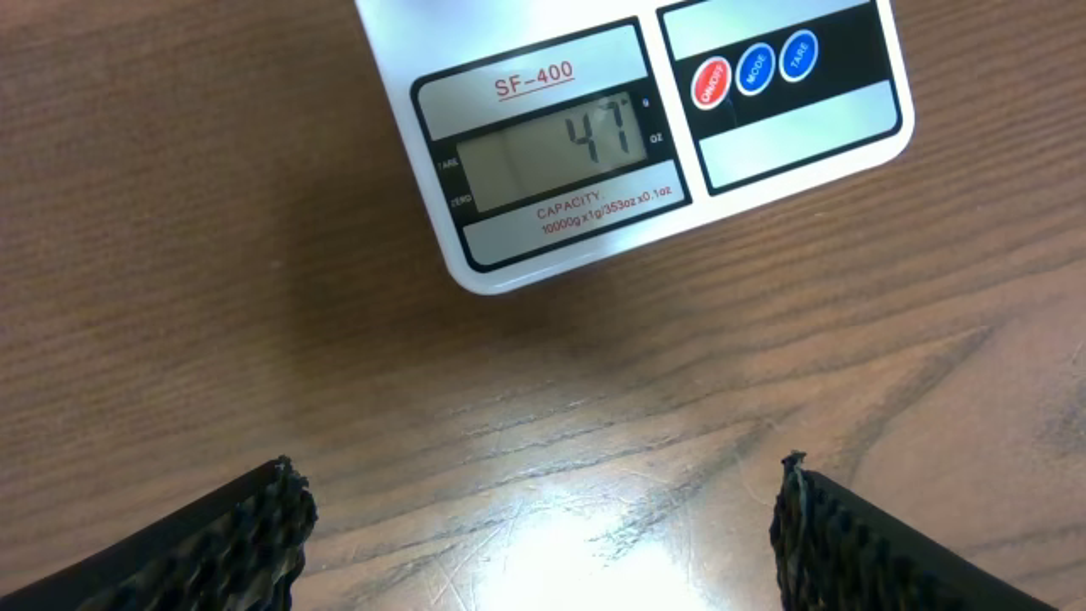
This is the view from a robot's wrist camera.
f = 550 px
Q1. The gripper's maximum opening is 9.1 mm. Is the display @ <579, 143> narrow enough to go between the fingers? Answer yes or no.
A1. No

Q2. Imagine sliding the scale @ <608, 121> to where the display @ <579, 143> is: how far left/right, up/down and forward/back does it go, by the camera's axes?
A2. Left: 8 mm, down: 6 mm, back: 1 mm

